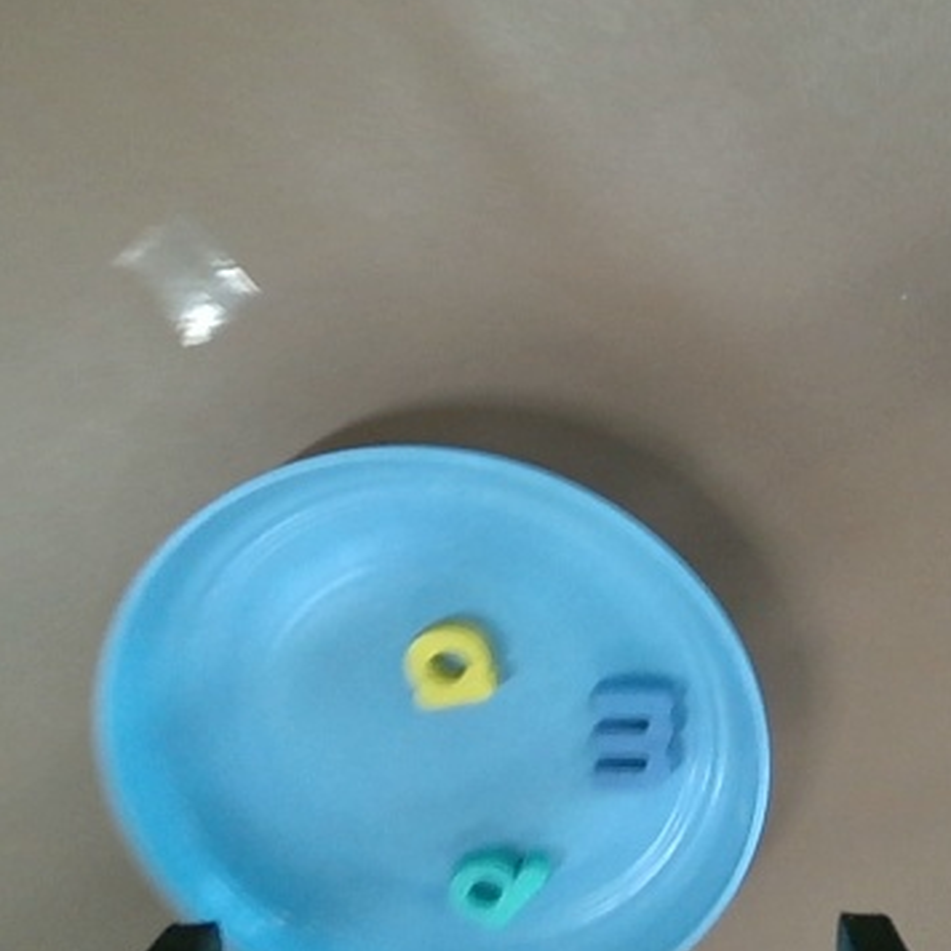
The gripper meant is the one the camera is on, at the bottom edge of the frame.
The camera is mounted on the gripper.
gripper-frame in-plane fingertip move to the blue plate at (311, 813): Left by 3.3 inches, then down by 1.6 inches.
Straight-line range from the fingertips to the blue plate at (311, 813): 7.5 inches.
